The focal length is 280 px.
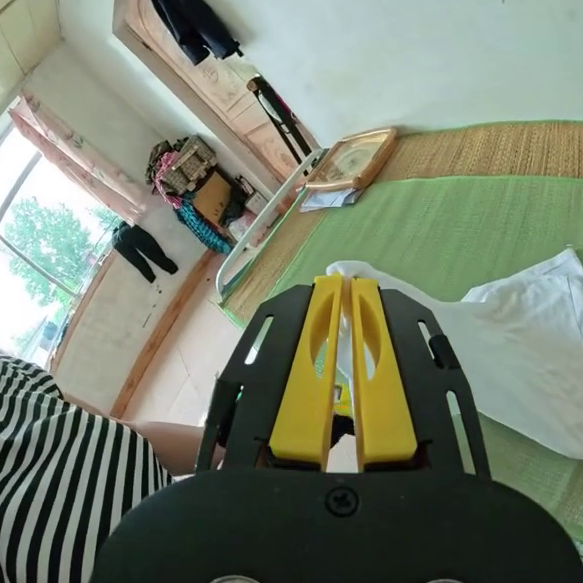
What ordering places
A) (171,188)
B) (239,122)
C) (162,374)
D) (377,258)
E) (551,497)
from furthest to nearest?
(162,374)
(171,188)
(239,122)
(377,258)
(551,497)

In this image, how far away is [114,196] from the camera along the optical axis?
2.507 meters

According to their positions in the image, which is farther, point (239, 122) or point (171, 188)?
point (171, 188)

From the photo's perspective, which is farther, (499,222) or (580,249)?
(499,222)

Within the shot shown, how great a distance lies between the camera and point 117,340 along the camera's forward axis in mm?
3015

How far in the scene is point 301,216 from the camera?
115.0 centimetres

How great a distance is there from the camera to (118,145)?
244.1cm

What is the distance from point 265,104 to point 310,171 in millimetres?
465

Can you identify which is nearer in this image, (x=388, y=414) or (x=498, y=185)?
(x=388, y=414)

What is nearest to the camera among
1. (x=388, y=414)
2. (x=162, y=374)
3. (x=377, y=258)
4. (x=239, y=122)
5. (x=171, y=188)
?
(x=388, y=414)

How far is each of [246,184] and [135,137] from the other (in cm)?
143.0

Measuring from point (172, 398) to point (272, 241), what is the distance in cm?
192.2

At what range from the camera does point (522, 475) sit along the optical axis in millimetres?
263

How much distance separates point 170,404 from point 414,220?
2485 millimetres

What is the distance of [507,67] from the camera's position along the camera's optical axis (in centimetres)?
46.4

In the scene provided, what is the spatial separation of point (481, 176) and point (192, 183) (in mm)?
2161

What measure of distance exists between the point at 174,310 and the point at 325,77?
2951 mm

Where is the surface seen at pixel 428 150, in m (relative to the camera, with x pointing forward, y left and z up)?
(0.805, -0.451, 0.486)

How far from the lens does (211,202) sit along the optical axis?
2.464 m

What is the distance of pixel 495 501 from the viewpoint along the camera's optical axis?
0.120ft

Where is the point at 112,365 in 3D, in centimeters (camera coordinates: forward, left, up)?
(302.5, 219.9, -87.5)

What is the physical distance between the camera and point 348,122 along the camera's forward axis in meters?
1.097

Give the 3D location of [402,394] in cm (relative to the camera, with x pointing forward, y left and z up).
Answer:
(6.8, -2.9, -2.8)
